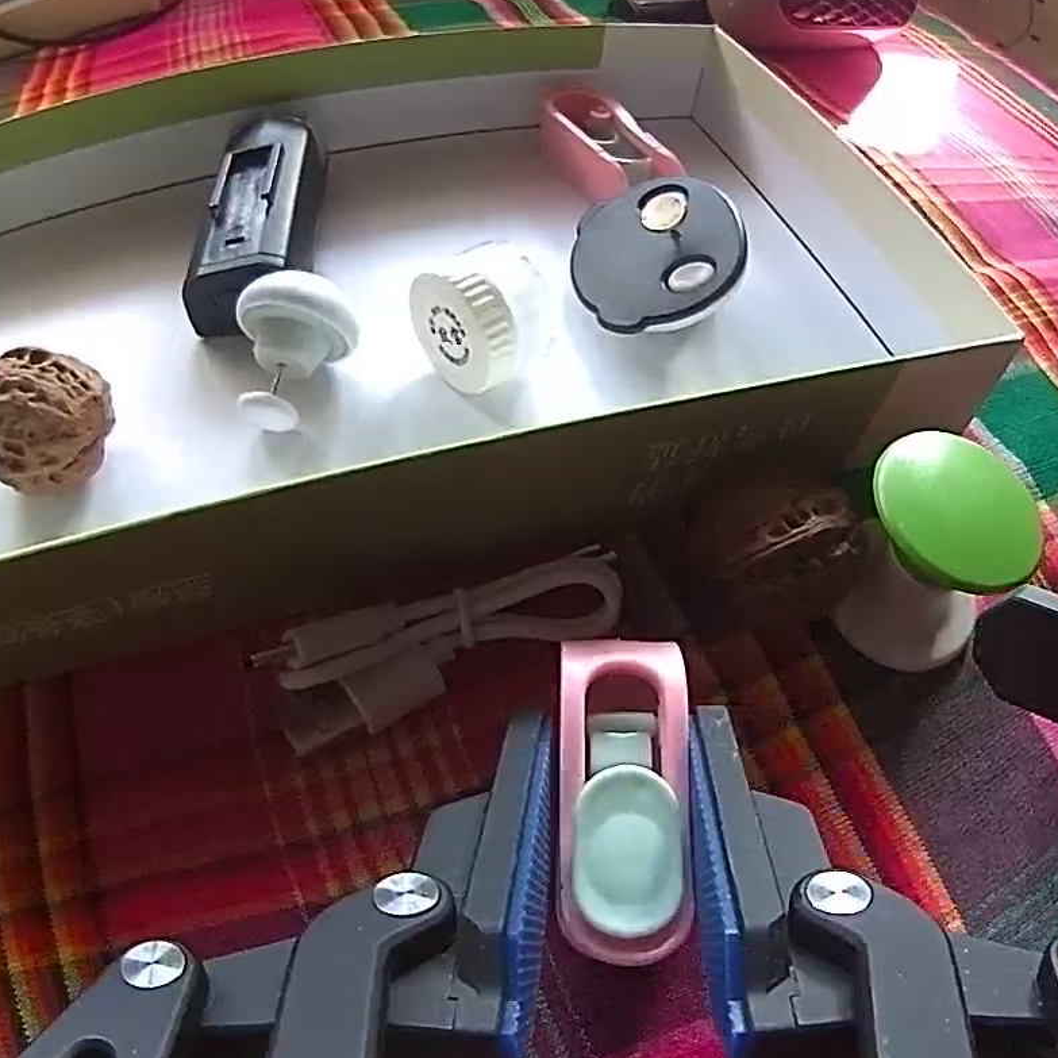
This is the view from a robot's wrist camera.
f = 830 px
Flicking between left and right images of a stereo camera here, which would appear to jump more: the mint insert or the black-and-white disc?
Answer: the mint insert
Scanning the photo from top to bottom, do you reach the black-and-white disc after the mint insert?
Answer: no
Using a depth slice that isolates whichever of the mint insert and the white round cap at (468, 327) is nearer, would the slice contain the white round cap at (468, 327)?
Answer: no
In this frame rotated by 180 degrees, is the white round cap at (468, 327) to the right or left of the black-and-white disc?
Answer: right
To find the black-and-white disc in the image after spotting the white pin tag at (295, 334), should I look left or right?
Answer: right
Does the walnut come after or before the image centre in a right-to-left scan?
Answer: after
